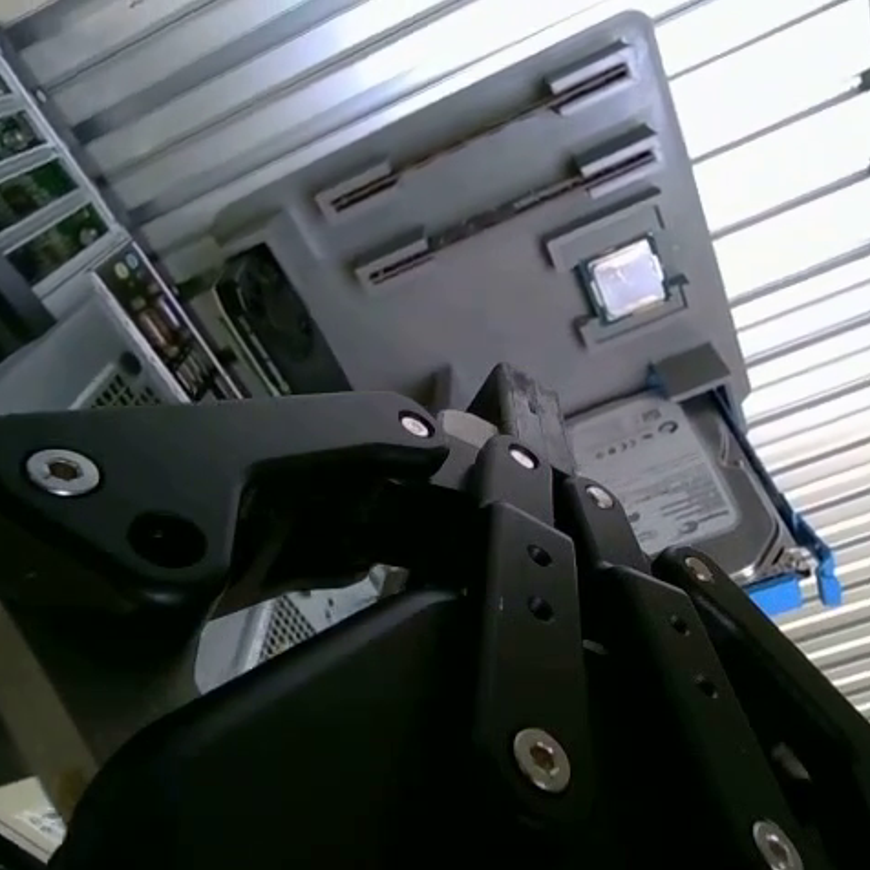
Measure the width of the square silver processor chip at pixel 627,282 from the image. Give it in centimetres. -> It's about 3.3 cm across.
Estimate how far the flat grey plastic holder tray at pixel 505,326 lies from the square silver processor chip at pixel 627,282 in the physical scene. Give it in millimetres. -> Close to 64 mm.
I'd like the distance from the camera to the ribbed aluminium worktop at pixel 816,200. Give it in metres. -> Depth: 0.348 m.
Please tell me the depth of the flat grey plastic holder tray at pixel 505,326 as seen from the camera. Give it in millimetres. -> It's about 368 mm away.
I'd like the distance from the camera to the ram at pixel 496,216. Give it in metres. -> Estimated at 0.335 m.
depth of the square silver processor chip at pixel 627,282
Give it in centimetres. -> The depth is 34.6 cm.
